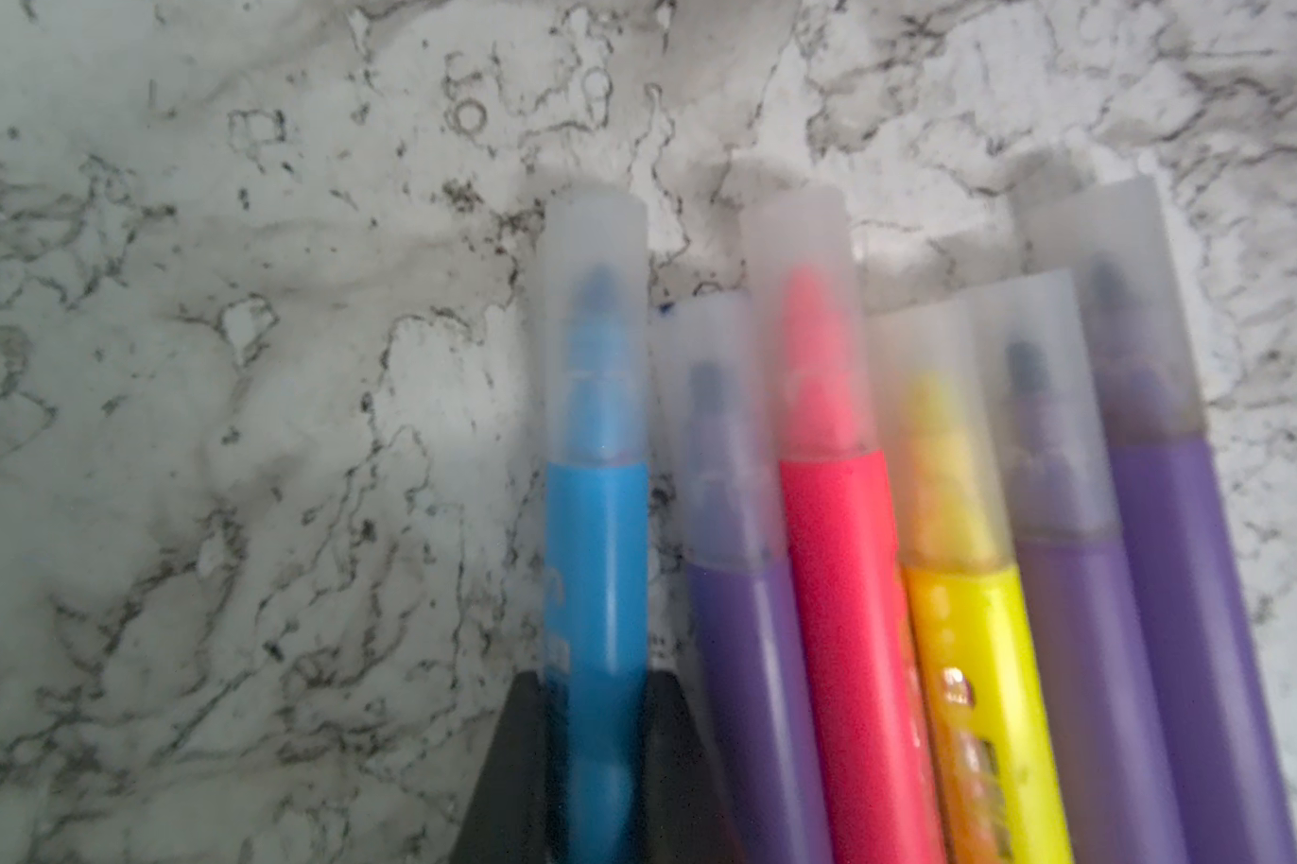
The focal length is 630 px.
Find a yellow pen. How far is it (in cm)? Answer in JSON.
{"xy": [978, 670], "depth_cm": 8.8}
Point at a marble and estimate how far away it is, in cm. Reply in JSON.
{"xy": [165, 63], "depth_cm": 9.7}
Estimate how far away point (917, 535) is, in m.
0.09
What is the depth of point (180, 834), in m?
0.07
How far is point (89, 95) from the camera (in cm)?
9.7
